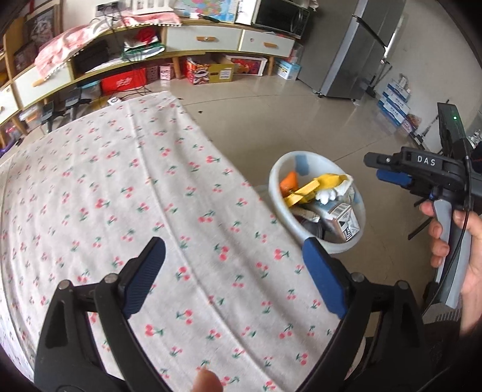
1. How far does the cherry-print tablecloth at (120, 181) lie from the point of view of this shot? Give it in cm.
20 centimeters
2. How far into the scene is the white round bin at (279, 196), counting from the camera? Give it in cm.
24 centimeters
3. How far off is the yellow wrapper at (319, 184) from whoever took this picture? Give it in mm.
250 millimeters
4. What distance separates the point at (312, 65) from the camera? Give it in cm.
118 centimeters
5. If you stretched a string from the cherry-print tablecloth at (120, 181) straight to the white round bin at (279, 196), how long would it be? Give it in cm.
21 centimeters
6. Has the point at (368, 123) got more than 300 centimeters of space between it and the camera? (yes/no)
no
